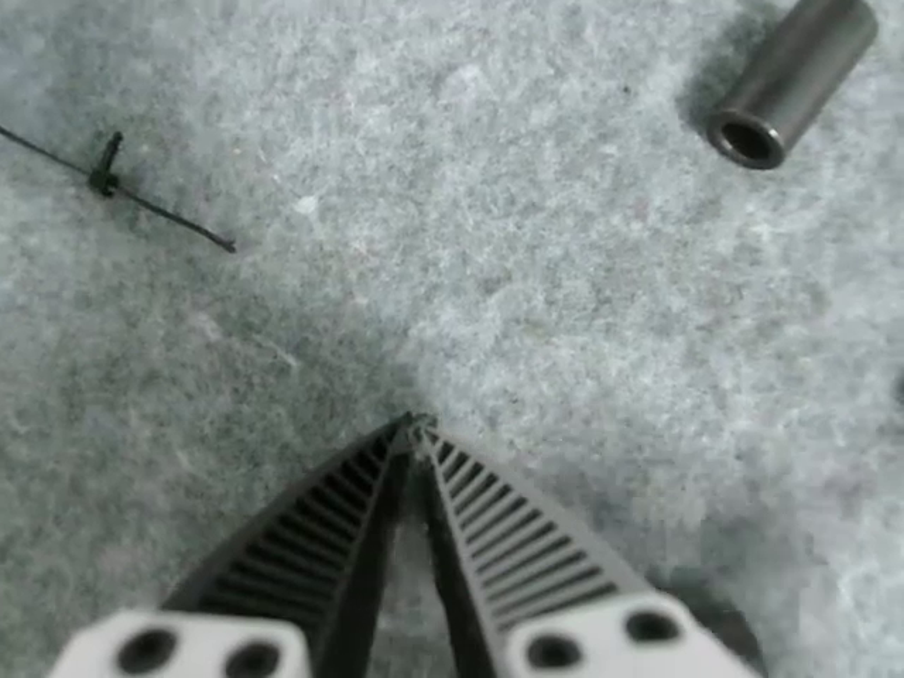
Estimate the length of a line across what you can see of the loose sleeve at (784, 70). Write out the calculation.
Actual size ≈ 1.6 cm
Endpoints: (759, 51), (826, 102)
Apparent size = √((826 - 759)² + (102 - 51)²) = 84 px
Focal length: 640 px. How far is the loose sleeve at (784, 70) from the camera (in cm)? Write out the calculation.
Distance from the camera = focal length · actual size / apparent size = 640 · 1.6 / 84 = 12.2 cm
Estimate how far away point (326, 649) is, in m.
0.076
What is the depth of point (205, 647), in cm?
7.1
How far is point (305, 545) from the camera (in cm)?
9.2
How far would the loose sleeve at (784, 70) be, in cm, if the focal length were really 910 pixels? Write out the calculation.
Distance from the camera = focal length · actual size / apparent size = 910 · 1.6 / 84 = 17.3 cm
